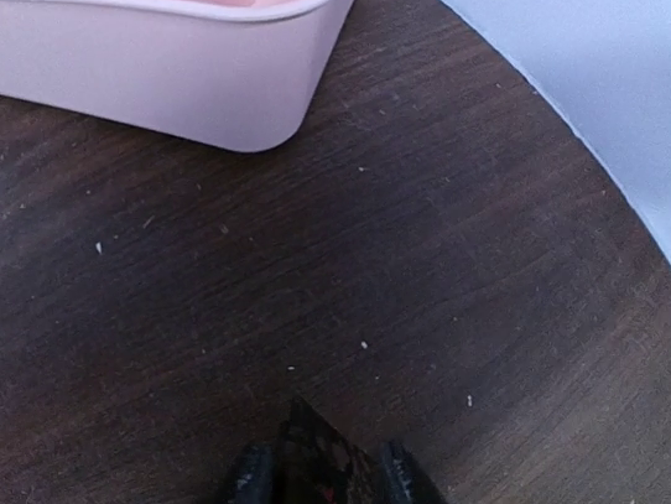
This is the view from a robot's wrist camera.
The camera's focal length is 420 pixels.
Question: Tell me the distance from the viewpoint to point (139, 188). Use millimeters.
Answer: Approximately 165 millimeters.

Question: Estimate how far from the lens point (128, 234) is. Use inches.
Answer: Approximately 6.2 inches.

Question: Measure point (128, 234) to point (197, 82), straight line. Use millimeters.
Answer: Approximately 69 millimeters.

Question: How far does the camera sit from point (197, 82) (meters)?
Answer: Approximately 0.131 meters.

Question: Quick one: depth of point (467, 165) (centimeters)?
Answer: Approximately 19.2 centimeters.

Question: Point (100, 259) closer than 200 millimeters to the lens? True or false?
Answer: True.

